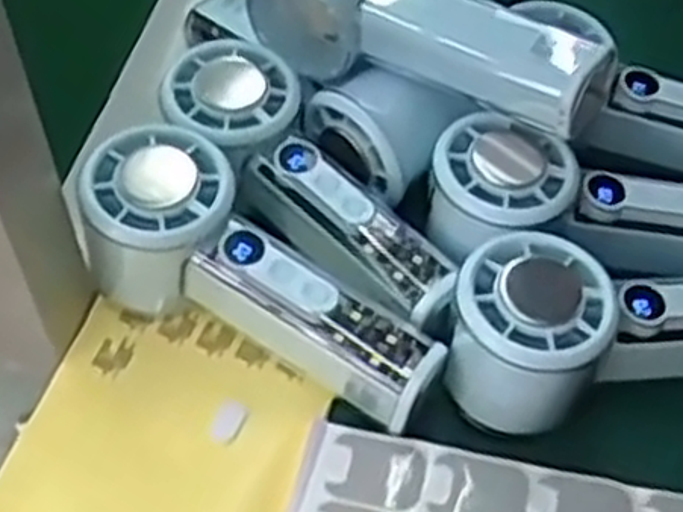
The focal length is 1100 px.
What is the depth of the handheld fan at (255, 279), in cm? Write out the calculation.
Edges: (80, 172), (434, 381)
True size ~ 16.0 cm
Size in the image = sqrt((434 - 80)**2 + (381 - 172)**2) = 411 px
Depth = focal length * true size / size in the image = 1100 * 16.0 / 411 = 42.8 cm
